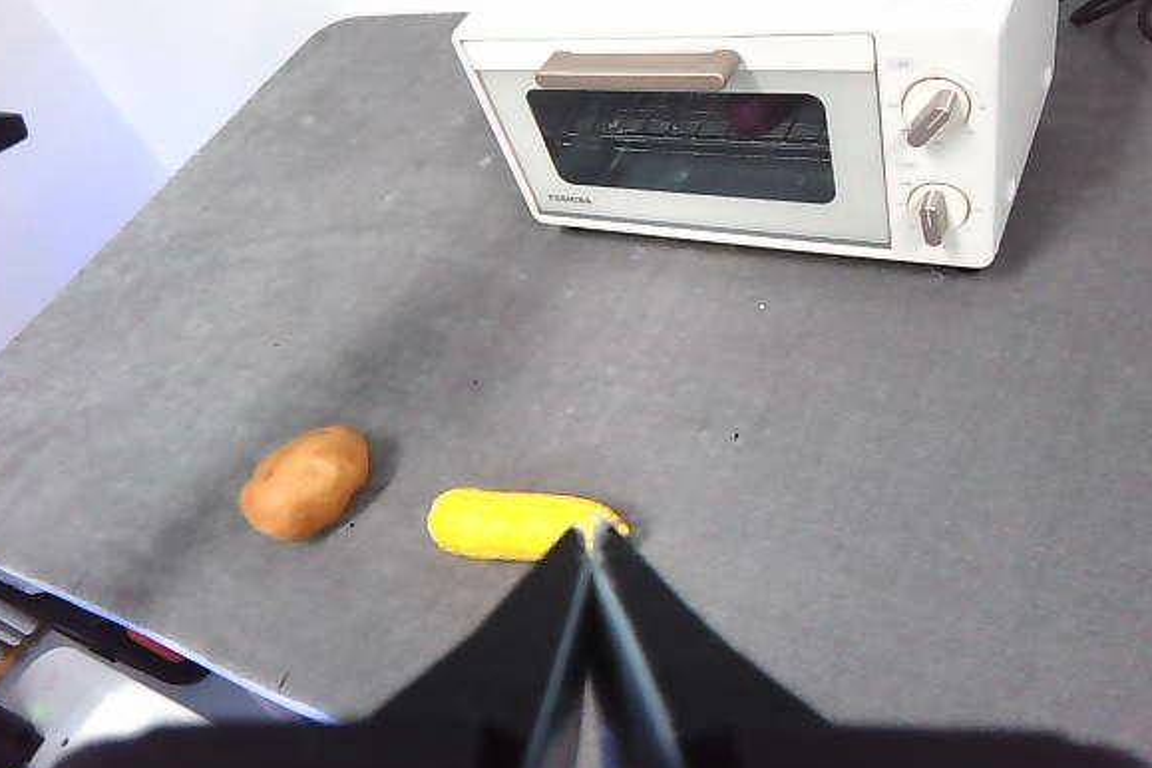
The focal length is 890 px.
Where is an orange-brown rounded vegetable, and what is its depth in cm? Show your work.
Location: (303, 486)
Endpoints: (247, 520), (366, 449)
Size in the image = √((366 - 247)² + (520 - 449)²) = 139 px
Real size ≈ 9.1 cm
Depth = focal length · real size / size in the image = 890 · 9.1 / 139 = 58.3 cm
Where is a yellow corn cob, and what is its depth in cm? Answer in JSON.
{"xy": [510, 526], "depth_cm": 55.0}
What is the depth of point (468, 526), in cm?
55.8
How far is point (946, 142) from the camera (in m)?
0.52
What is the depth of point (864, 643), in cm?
48.1
